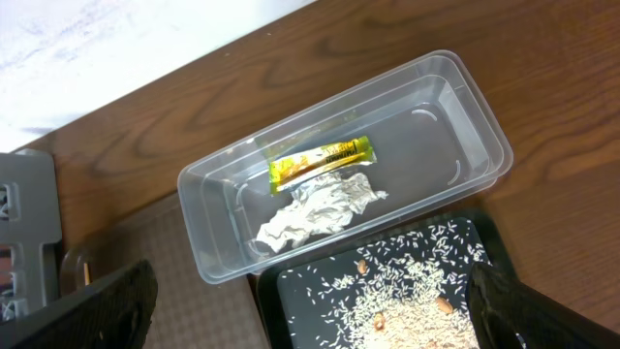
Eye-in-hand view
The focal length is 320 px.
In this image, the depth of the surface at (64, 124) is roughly 56 cm.
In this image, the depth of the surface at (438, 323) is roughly 34 cm.
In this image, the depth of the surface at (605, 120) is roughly 34 cm.
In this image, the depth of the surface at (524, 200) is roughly 35 cm.
